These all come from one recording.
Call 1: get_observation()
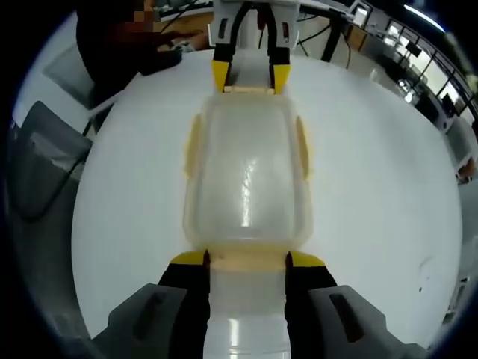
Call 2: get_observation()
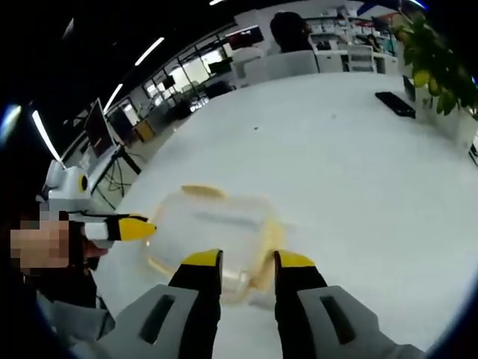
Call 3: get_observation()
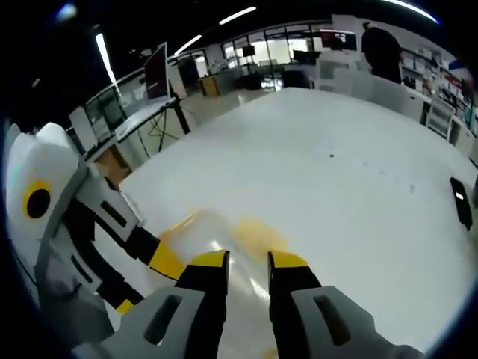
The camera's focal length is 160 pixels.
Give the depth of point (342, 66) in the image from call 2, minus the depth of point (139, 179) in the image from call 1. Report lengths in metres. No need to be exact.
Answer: 1.54 m
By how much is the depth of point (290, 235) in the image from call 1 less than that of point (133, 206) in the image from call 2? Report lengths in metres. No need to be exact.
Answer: 0.27 m
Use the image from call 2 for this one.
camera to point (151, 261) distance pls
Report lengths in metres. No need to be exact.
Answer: around 0.23 m
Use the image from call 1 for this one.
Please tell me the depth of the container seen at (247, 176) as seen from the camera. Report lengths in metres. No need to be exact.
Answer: around 0.14 m
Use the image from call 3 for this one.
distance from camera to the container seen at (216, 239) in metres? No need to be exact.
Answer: around 0.23 m
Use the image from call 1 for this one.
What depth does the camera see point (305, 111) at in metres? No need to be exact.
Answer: around 0.19 m
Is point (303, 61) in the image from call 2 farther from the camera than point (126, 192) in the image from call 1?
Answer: yes
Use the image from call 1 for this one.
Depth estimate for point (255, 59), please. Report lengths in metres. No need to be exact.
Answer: around 0.24 m
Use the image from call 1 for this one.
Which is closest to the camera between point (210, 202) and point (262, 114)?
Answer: point (210, 202)
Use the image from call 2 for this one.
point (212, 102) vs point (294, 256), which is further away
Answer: point (212, 102)
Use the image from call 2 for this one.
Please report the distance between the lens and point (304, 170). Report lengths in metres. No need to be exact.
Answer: around 0.25 m
